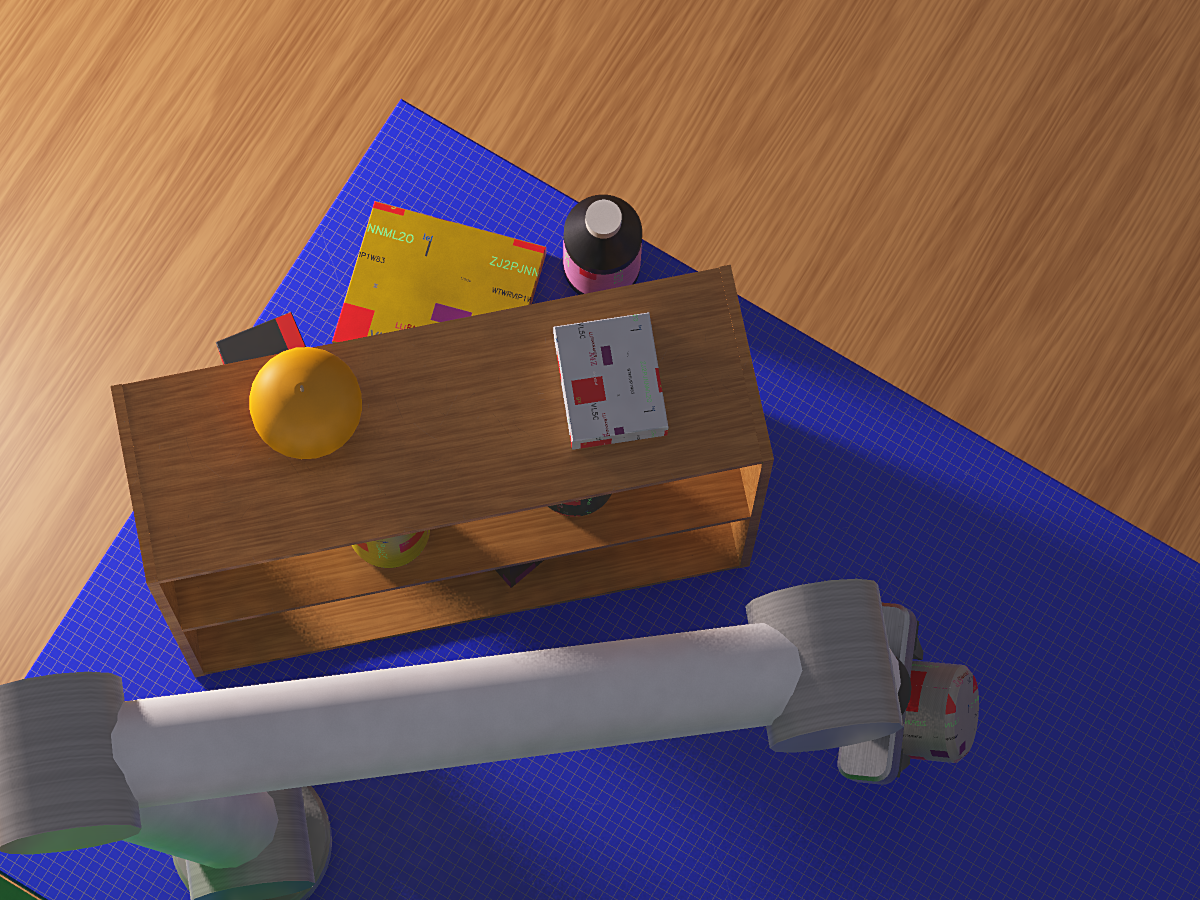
Operator: What is the distance between the box at (433,273) and the bottle at (602,244), measured point to point?
Robot: 0.18 meters.
Operator: What's the camera's distance to the bottle at (602,244)?
Robot: 3.26 meters.
Operator: With the point at (623,588) as zero, what's the depth of the point at (334,182)?
Robot: 0.87 meters.
Operator: Work out how far the box at (433,273) is from the camera's viewpoint.
Robot: 3.35 meters.
Operator: Distance of the point at (381,654) from the lens?
Robot: 3.30 meters.
Operator: camera to the point at (407,225) distance pls
Robot: 3.36 meters.
Operator: depth of the point at (419,311)
Robot: 3.35 meters.
Operator: Say how far the point at (334,182) is from the point at (1092,842).
Robot: 1.30 meters.
